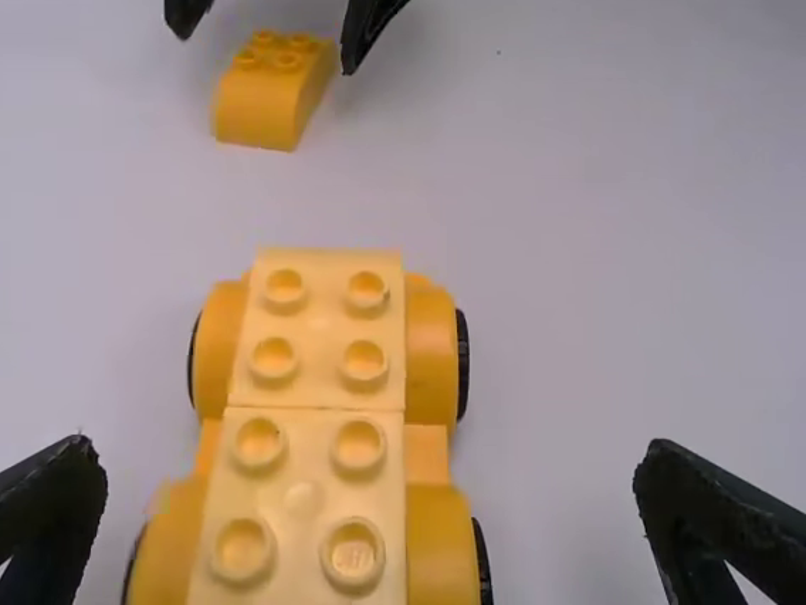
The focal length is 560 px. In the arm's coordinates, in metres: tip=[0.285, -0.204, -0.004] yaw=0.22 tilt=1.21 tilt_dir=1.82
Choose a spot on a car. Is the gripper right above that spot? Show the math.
Car: pixel (317, 408)
Where the gripper would land: (366, 470)
Gap right in the image ≈ -0.008 m
Gap up in the image ≈ 0.009 m
Image right, in the arm's axes = (cos(yaw), sin(yaw)) = (cos(0.22), sin(0.22)) = (0.976, 0.218)
Image up, in the arm's axes = (-sin(yaw), cos(yaw)) = (-0.218, 0.976)
Move = gap right × image right + gap up × image up = -0.008 × (0.976, 0.218) + 0.009 × (-0.218, 0.976) = (-0.010, 0.007) m
New position = tip + move = (0.285, -0.204) + (-0.010, 0.007) = (0.275, -0.197) m
Length of the move = √((-0.010)² + 0.007²) = 0.012 m
Lined up (within 0.02 m)? 0.012 < 0.02, so yes
